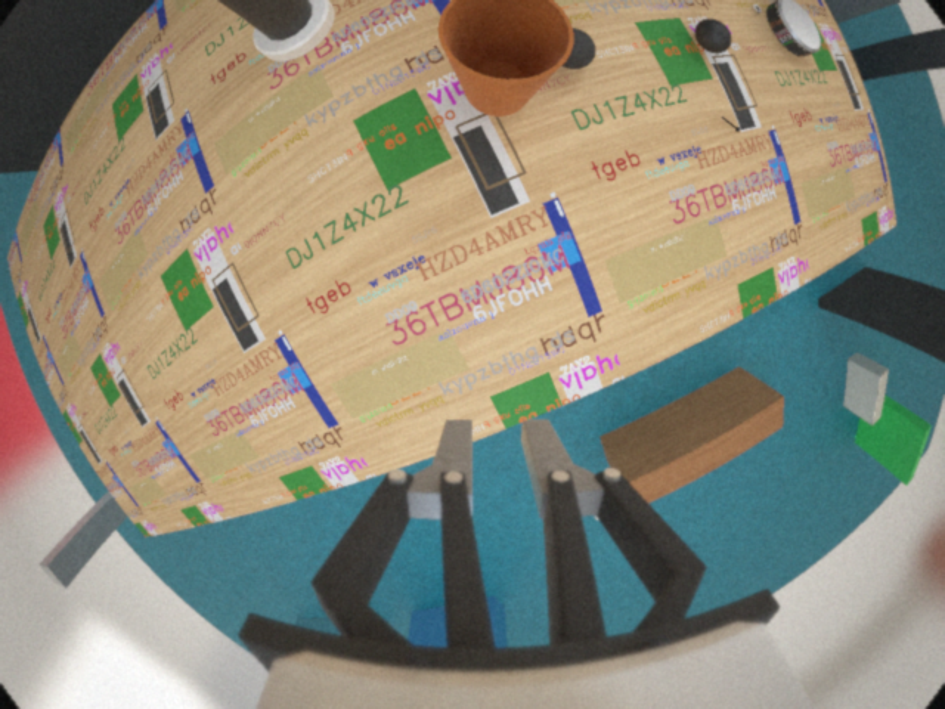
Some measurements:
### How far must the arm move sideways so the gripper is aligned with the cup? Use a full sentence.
Measured left/right from the fingertips, the cup sits 2 cm to the right.

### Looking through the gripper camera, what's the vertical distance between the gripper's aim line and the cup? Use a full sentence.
To bring the jaws onto the cup vertically in the wrist view, the gripper should travel 25 cm up.

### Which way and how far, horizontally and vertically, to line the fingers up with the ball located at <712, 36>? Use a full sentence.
Along its own axes, the gripper should go toward the ball located at <712, 36> by 24 cm to the right and 32 cm up.

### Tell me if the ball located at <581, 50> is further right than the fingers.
yes

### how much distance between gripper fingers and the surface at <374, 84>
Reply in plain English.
Straight-line range from the fingertips to the surface at <374, 84>: 33 cm.

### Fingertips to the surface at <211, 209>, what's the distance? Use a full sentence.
The distance separating the surface at <211, 209> from the fingertips is 39 cm.

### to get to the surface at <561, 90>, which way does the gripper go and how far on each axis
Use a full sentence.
The move that takes the tool tip to the surface at <561, 90>, in its own frame, is 7 cm to the right, 23 cm up and 21 cm forward.

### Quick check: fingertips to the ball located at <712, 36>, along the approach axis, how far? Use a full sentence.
The along-axis distance from the fingertips to the ball located at <712, 36> works out to 17 cm.

